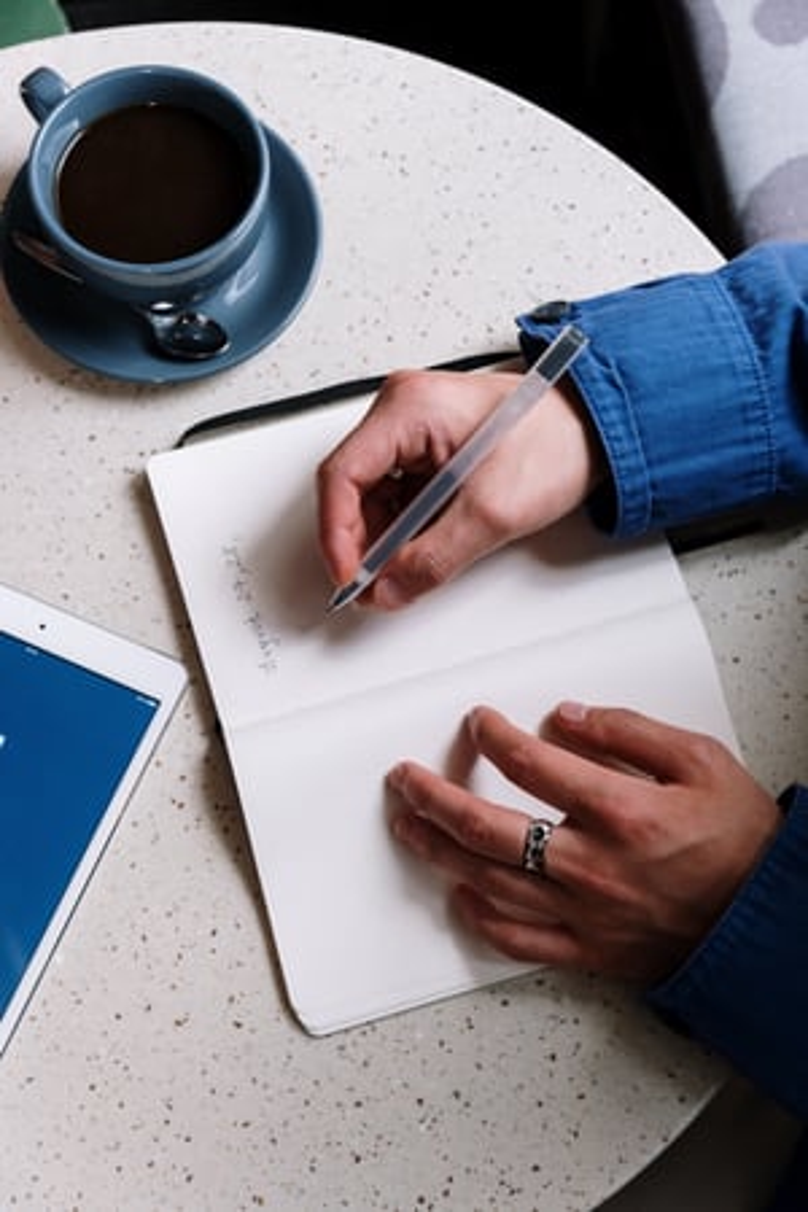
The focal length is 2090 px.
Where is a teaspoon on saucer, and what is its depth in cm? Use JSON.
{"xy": [157, 316], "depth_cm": 87.6}
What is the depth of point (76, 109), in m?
0.851
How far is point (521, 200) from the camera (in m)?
0.928
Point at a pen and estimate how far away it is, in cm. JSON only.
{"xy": [464, 461], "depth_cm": 83.6}
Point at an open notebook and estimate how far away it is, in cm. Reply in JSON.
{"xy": [391, 701], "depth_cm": 85.1}
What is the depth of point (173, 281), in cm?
84.1
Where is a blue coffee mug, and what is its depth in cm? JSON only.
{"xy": [125, 95], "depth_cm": 85.7}
